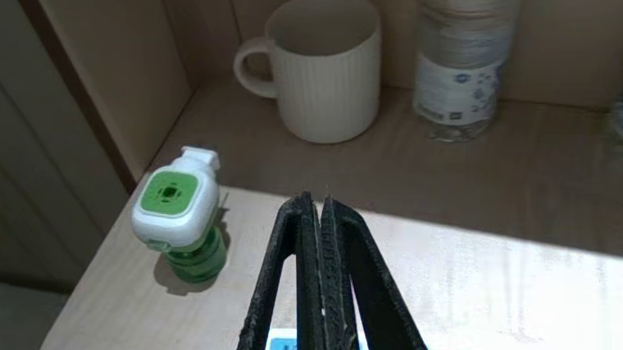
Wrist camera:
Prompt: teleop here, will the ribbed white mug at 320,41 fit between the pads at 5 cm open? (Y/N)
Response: N

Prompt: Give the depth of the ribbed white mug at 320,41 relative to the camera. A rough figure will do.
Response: Approx. 18 in

